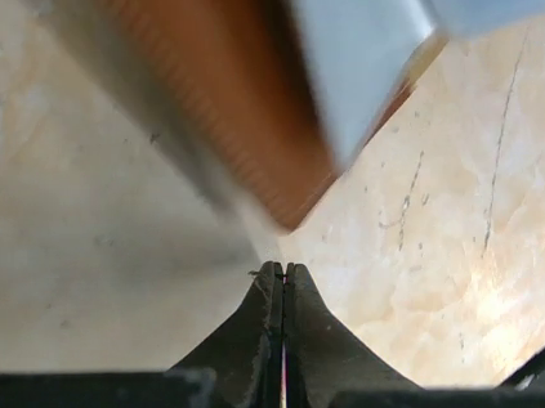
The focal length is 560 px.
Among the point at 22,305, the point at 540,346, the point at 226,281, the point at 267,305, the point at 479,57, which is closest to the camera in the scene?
the point at 267,305

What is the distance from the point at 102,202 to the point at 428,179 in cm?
10.3

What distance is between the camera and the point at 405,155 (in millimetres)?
174

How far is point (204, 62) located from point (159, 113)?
0.019m

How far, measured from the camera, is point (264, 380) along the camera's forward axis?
0.076 metres

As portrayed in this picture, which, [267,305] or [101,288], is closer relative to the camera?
[267,305]

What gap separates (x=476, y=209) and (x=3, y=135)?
0.149 m

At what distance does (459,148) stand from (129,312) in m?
0.117

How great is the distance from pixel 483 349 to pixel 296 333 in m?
0.143

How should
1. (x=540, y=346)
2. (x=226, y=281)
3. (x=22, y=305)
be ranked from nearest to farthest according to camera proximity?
(x=22, y=305), (x=226, y=281), (x=540, y=346)

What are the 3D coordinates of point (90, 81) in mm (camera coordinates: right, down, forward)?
(-42, -28, 129)

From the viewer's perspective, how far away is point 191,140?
14.3 centimetres

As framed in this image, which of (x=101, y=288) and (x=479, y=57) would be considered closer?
(x=101, y=288)

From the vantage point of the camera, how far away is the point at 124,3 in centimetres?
11.7

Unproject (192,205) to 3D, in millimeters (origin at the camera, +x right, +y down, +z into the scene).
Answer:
(-21, 0, 146)

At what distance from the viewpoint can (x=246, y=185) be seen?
0.466ft

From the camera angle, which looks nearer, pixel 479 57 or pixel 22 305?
pixel 22 305

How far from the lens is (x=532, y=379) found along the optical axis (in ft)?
0.747

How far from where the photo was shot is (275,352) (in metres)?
0.090

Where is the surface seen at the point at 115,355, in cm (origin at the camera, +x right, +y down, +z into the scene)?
(-4.1, 4.0, 14.5)

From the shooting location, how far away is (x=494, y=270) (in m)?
0.205

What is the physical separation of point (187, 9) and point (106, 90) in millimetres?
27

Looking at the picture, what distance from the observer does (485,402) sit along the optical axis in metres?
0.032
